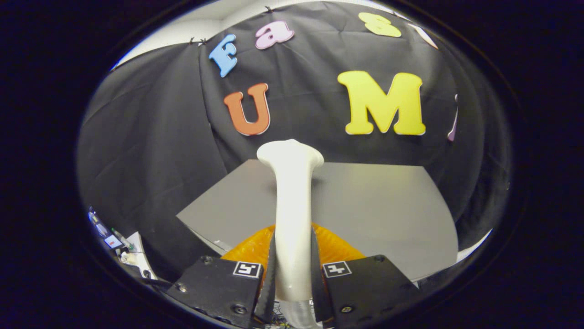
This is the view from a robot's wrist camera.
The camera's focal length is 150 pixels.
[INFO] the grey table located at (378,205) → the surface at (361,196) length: 0.04 meters
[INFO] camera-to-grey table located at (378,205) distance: 0.23 meters
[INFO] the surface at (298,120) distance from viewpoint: 0.64 meters
